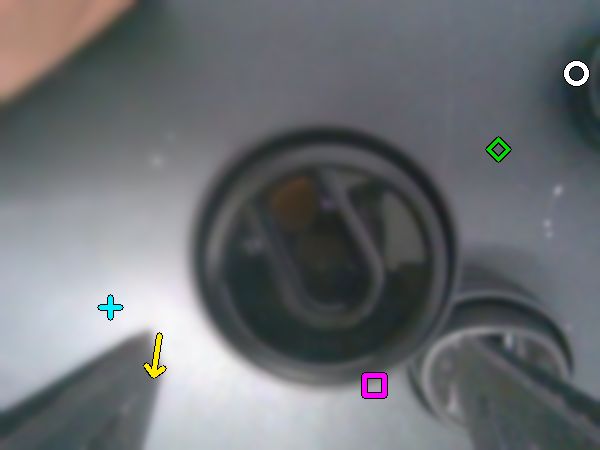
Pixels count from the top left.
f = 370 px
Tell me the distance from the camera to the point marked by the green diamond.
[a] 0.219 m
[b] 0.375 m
[a] 0.219 m
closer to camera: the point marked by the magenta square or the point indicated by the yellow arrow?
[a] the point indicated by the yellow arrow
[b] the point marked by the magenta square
[a] the point indicated by the yellow arrow
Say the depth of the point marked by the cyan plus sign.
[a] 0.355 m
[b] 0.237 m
[b] 0.237 m
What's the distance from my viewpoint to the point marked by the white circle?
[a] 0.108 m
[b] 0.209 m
[b] 0.209 m
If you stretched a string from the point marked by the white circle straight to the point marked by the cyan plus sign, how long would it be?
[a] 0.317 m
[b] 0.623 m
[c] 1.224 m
[a] 0.317 m
